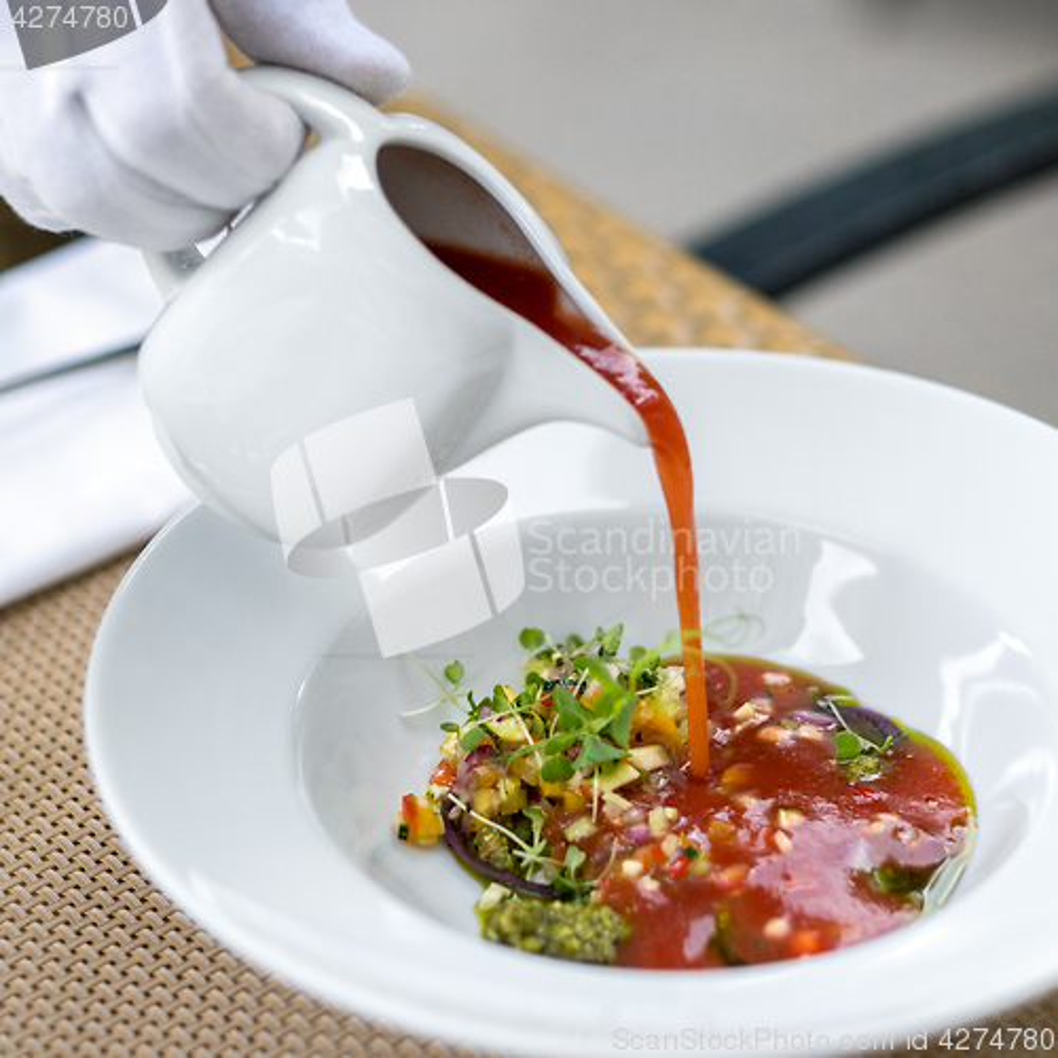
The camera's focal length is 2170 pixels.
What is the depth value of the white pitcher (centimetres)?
About 38.9 centimeters.
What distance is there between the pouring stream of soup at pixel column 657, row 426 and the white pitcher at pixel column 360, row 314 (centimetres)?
About 6.4 centimeters.
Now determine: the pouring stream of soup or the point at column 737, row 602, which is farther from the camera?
The point at column 737, row 602.
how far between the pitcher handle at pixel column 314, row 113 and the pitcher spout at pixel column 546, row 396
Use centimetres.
About 6.8 centimeters.
